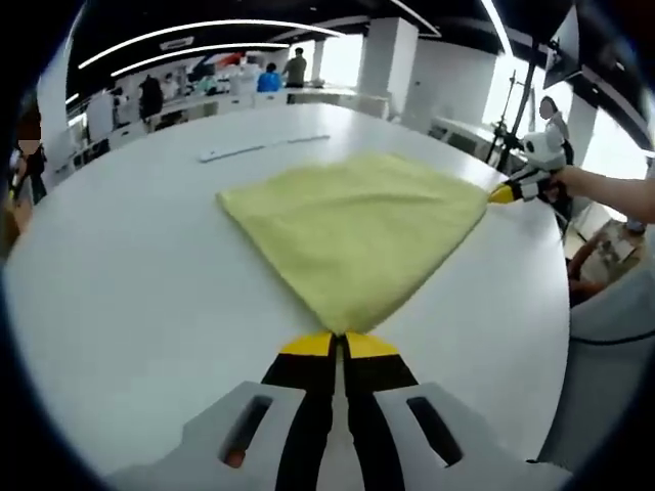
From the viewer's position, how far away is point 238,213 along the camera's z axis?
0.206 metres

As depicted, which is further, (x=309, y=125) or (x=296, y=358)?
(x=309, y=125)

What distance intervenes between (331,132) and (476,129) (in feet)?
9.010

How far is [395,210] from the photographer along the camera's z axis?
24.0 cm

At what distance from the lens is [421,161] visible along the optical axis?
1.382ft

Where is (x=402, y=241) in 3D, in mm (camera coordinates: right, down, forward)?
(63, 1, 201)

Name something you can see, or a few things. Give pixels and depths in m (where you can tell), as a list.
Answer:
- yellow-green cloth [359,225]: 0.210 m
- thin pale strip [260,147]: 0.375 m
- white round table [123,297]

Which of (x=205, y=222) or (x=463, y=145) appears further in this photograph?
(x=463, y=145)

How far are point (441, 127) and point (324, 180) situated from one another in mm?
2282

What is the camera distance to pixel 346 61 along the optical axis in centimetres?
399.9

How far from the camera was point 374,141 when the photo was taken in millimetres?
485

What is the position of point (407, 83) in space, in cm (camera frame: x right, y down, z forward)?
(149.7, -331.8, 350.5)

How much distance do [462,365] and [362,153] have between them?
38.2 cm

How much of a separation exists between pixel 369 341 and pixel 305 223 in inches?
5.11

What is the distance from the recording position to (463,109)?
3.322 m

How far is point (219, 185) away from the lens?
9.96 inches

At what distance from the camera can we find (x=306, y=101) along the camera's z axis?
2834 millimetres
